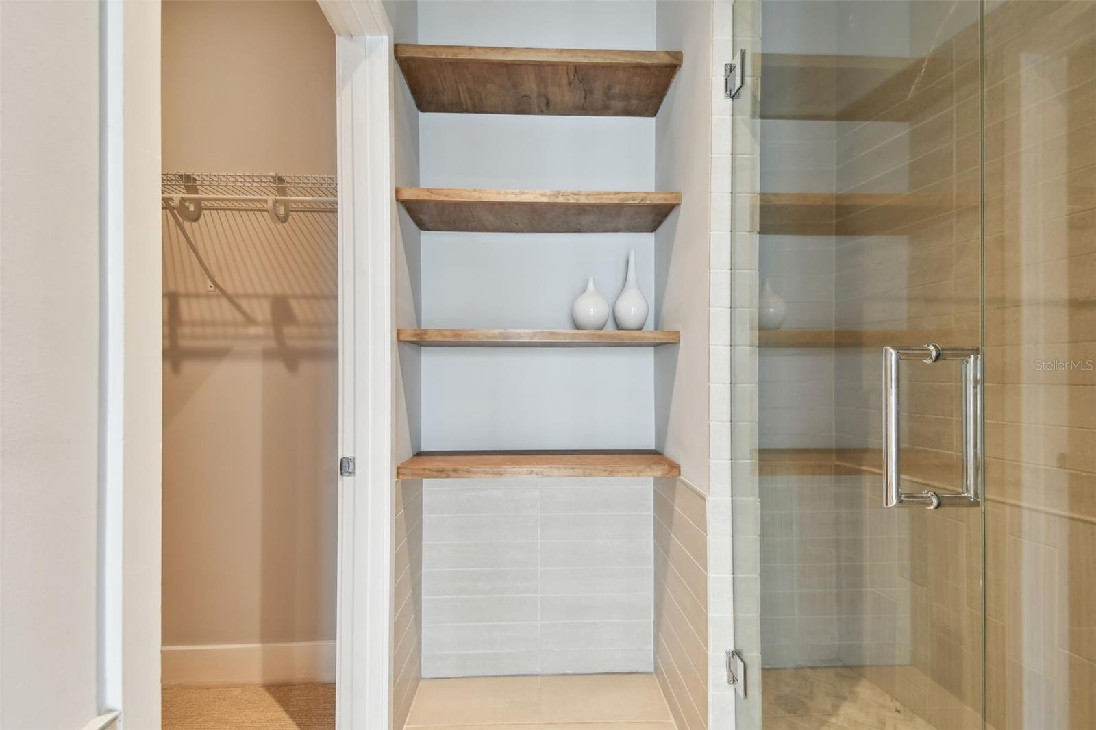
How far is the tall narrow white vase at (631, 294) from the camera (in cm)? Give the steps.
Opposite edges: (630, 250), (630, 330)
Real size ≈ 26.0 cm
Size in pixels = 330 − 250 = 80 px
Focal length ≈ 580 px
Distance from the camera = focal length × real size ÷ size in pixels = 580 × 26.0 ÷ 80 = 188.5 cm
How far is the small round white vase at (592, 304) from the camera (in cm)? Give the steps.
Opposite edges: (590, 277), (590, 330)
Real size ≈ 16.9 cm
Size in pixels = 330 − 277 = 53 px
Distance from the camera = focal length × real size ÷ size in pixels = 580 × 16.9 ÷ 53 = 184.9 cm
